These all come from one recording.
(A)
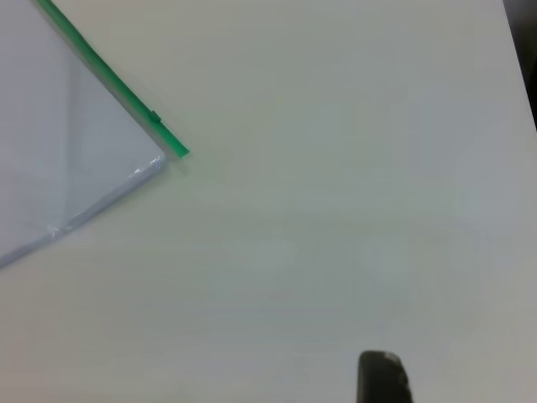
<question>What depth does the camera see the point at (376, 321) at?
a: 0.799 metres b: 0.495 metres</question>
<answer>b: 0.495 metres</answer>
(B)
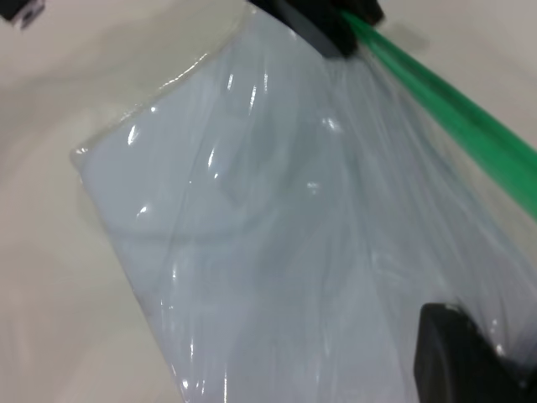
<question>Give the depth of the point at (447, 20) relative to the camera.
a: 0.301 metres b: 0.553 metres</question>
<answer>a: 0.301 metres</answer>
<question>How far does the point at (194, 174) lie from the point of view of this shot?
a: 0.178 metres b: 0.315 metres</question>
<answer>b: 0.315 metres</answer>
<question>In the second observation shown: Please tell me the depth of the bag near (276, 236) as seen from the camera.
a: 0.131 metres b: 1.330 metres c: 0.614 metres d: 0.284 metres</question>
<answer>d: 0.284 metres</answer>
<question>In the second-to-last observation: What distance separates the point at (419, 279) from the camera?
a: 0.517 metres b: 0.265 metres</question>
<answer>a: 0.517 metres</answer>
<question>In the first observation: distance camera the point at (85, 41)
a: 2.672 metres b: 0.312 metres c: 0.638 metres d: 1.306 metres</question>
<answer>c: 0.638 metres</answer>
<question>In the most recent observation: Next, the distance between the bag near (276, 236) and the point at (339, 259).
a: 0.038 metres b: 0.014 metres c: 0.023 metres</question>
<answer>a: 0.038 metres</answer>
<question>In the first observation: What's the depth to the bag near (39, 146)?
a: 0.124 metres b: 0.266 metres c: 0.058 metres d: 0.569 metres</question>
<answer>d: 0.569 metres</answer>
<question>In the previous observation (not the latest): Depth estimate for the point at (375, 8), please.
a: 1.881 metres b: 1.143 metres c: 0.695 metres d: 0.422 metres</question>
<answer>c: 0.695 metres</answer>
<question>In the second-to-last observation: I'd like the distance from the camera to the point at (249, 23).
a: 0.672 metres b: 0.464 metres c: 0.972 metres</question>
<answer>a: 0.672 metres</answer>
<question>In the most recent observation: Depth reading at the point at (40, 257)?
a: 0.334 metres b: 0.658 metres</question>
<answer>a: 0.334 metres</answer>
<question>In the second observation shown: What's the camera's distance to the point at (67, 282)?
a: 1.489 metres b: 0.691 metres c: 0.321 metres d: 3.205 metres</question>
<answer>c: 0.321 metres</answer>
